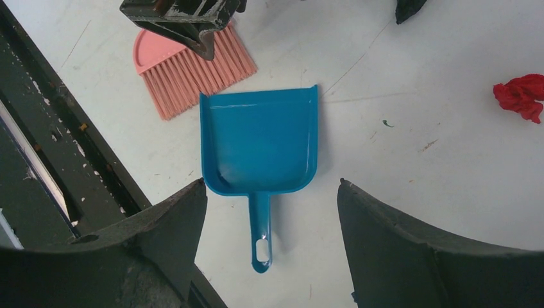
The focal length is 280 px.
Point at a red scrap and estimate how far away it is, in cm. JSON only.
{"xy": [518, 94], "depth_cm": 26.3}
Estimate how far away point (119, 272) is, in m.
0.064
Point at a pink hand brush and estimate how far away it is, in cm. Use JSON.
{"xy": [180, 75], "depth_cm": 31.1}
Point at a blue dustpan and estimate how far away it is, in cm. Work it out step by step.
Pixel: (257, 124)
Opposite edges: (258, 92), (263, 271)
Size in the image = sqrt((263 - 258)**2 + (271 - 92)**2) = 179 px
Physical size ~ 18.4 cm
Distance = focal length * physical size / size in the image = 280 * 18.4 / 179 = 28.8 cm
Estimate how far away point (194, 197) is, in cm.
12.5
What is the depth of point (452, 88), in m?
0.282
